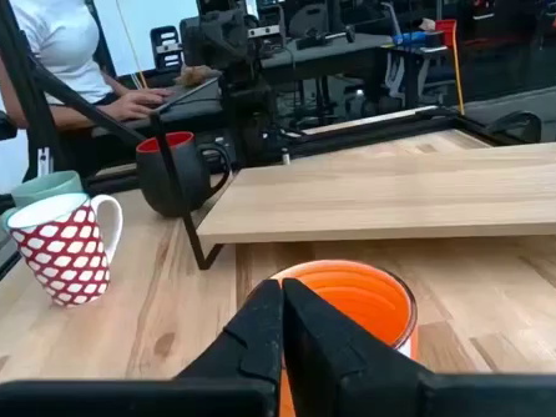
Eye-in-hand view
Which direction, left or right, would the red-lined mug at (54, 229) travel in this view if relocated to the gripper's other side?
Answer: Right.
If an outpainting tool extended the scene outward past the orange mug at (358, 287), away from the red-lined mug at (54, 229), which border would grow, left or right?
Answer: Right.
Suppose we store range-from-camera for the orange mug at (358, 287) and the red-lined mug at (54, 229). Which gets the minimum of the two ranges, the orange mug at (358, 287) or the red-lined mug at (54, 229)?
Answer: The orange mug.
